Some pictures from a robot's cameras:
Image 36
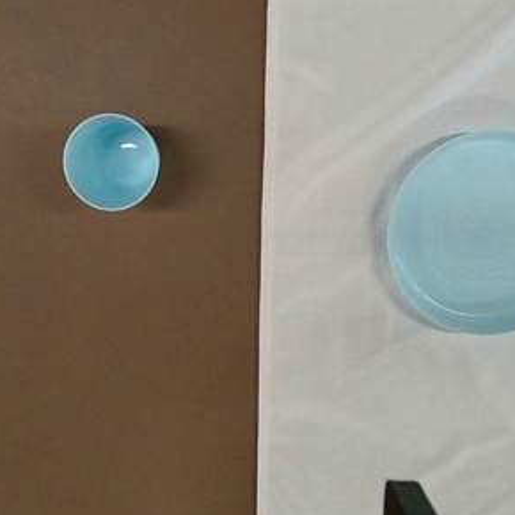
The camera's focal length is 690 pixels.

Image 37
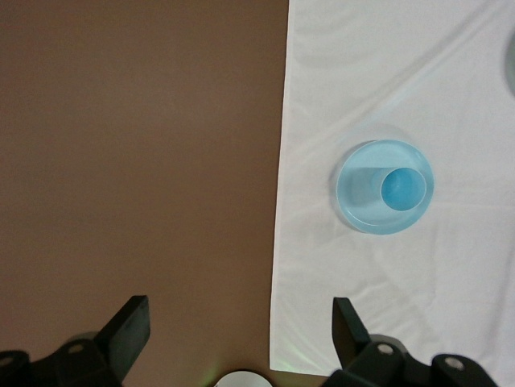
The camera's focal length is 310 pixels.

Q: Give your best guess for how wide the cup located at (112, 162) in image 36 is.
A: about 8.7cm
